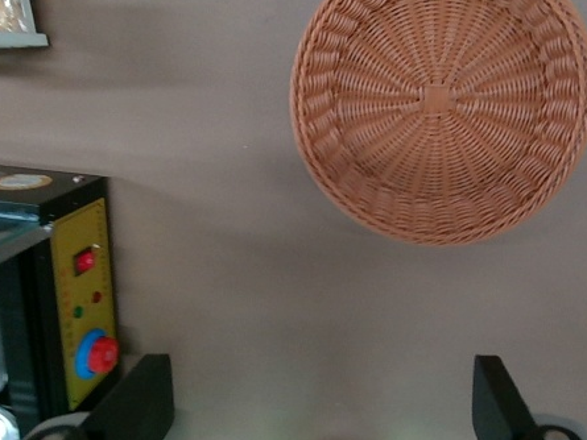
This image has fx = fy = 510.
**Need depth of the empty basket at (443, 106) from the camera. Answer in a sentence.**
It's 53.3cm away.

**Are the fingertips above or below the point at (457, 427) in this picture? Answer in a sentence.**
In the picture, the fingertips are above the point at (457, 427).

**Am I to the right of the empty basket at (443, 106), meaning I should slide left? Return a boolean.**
False

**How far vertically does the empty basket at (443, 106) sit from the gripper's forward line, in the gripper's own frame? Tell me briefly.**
About 8.6cm up.

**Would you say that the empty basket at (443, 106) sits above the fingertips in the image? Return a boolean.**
True.

